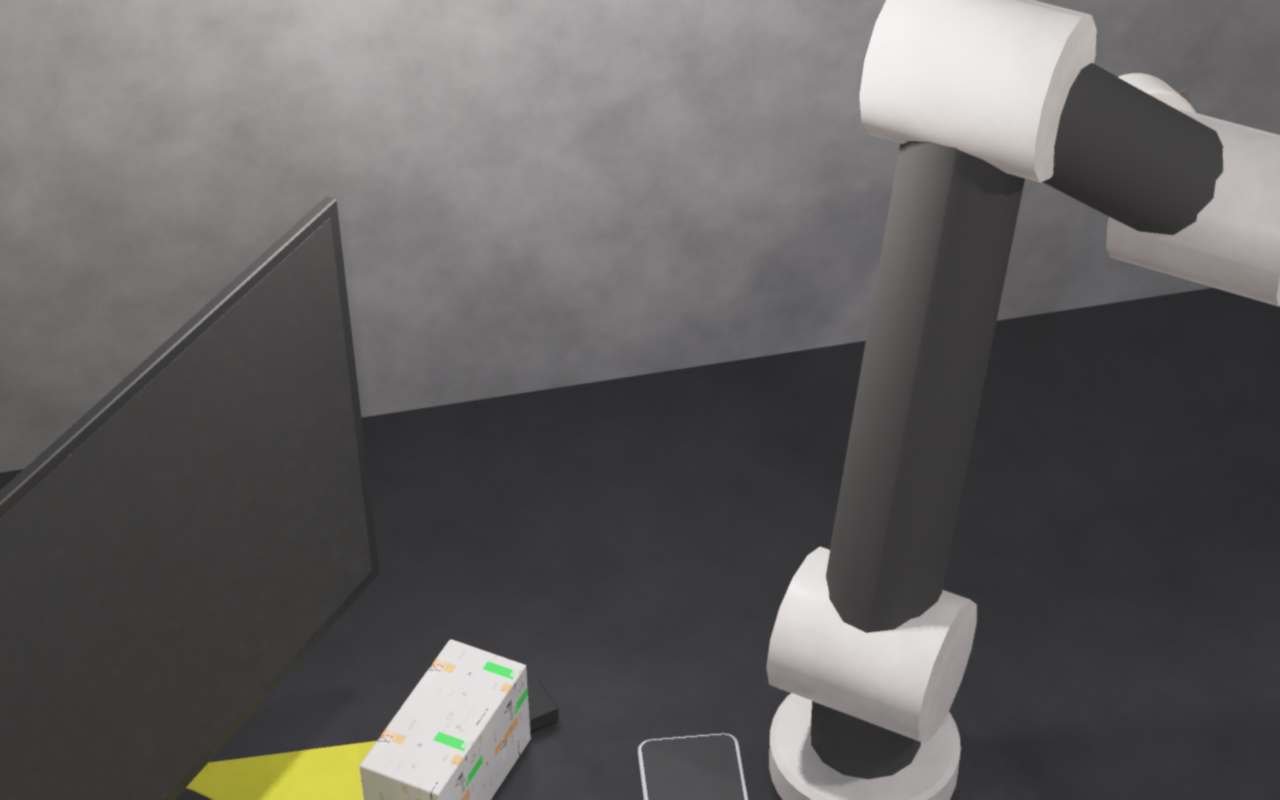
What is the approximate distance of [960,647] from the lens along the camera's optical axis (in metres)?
1.667

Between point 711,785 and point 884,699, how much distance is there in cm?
17.9

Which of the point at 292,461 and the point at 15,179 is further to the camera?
the point at 15,179

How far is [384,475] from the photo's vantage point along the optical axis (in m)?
2.004

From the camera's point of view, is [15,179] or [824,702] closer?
[824,702]

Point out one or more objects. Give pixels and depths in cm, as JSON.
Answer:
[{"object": "box", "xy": [453, 731], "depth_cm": 168.3}]

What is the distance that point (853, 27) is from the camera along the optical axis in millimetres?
1911

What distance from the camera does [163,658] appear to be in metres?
1.522

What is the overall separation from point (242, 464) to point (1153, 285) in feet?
3.169

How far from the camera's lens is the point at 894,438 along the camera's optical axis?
155.9 cm

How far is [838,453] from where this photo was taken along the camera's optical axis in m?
2.019

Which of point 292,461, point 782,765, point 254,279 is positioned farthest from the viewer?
point 782,765

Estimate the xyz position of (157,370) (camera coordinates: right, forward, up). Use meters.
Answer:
(-0.283, 1.413, 0.017)

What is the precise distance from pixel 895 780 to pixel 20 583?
65.6 cm

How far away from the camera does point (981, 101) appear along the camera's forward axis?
4.695ft

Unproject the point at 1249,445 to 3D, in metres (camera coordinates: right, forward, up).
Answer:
(0.512, 2.021, -0.038)

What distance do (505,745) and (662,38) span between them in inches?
22.12

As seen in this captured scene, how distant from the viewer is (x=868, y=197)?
6.648 feet
